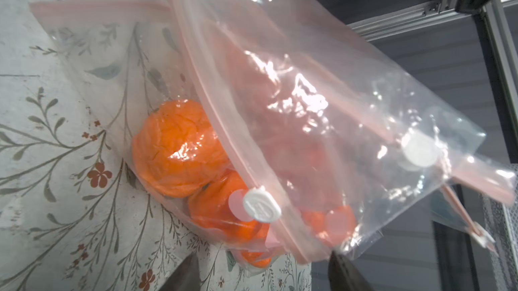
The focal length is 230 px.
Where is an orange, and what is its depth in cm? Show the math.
Pixel: (179, 153)
Opposite edges: (155, 112), (195, 190)
Size in the image = √((195 - 155)² + (190 - 112)²) = 88 px
True size ≈ 5.9 cm
Distance = focal length × true size / size in the image = 230 × 5.9 / 88 = 15.4 cm
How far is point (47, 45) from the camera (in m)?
0.14
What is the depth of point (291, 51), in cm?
9.0
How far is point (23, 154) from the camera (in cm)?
12.3
